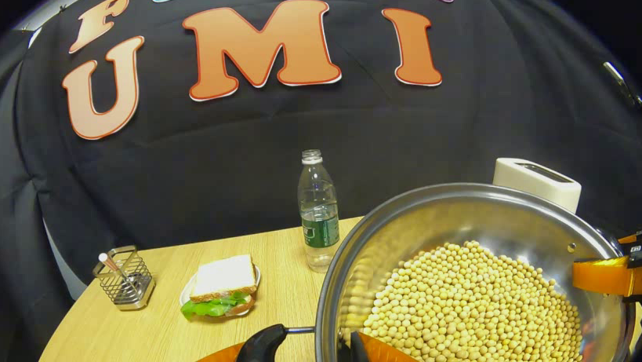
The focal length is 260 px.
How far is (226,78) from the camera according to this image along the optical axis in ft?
1.61

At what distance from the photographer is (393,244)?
0.18 m

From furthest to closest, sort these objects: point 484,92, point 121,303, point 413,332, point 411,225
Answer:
point 484,92 > point 121,303 > point 411,225 > point 413,332

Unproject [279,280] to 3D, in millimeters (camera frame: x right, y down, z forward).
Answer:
(-73, 201, 405)

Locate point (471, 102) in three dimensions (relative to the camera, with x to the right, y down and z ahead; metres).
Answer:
(0.393, -0.249, 0.535)

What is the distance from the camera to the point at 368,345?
0.10 metres

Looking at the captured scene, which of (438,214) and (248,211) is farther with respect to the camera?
(248,211)

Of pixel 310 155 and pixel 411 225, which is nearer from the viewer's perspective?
pixel 411 225

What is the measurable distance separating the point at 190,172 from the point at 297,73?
0.38 metres

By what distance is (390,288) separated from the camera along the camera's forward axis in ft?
0.55

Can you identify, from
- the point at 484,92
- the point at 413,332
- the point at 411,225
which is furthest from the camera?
the point at 484,92

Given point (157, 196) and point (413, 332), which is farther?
point (157, 196)

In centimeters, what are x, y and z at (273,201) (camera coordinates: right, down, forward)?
(-12.5, 6.0, 64.0)

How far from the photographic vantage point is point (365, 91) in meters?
0.56

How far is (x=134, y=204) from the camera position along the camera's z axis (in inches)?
22.35

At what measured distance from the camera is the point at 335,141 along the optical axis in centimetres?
59.9

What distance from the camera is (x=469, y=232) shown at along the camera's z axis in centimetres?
19.7

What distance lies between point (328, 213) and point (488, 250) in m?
0.24

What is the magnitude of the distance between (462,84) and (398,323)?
0.64 meters

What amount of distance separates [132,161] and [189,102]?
23.9 centimetres

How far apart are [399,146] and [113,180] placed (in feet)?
2.59

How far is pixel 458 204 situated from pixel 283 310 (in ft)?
1.01

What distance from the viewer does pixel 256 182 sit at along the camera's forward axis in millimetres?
615
